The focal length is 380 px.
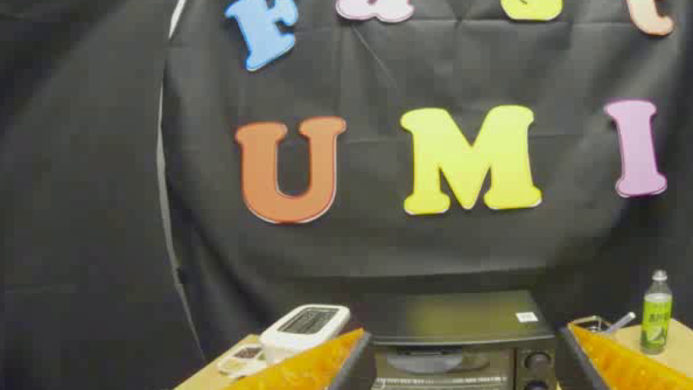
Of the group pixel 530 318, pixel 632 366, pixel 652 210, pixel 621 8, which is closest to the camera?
pixel 632 366

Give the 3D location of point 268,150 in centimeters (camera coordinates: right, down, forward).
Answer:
(-22.7, -14.2, 107.3)

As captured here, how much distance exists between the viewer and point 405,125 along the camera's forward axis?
1007 millimetres

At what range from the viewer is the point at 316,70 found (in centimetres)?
108.1

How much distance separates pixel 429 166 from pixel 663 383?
922 mm

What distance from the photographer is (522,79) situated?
95.1cm

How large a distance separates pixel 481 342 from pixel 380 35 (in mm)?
977

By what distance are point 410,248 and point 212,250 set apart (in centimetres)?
57.9

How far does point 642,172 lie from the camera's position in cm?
77.6

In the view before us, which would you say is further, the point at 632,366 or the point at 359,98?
the point at 359,98

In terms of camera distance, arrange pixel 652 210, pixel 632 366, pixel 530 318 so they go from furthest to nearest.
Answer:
pixel 652 210 > pixel 530 318 > pixel 632 366

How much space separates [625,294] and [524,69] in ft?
2.596

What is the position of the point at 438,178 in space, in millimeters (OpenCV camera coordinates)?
(232, -50, 957)

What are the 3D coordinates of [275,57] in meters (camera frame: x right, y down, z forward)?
(-0.246, -0.474, 1.114)

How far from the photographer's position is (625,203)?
788 millimetres

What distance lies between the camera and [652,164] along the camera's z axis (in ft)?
2.517

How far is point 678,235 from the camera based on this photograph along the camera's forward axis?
74.8cm

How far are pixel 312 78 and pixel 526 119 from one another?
0.629 m

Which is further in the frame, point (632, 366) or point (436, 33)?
point (436, 33)

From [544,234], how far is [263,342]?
706mm

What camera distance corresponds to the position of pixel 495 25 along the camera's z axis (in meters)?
0.978

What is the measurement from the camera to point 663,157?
774mm

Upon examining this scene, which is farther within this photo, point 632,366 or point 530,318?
point 530,318
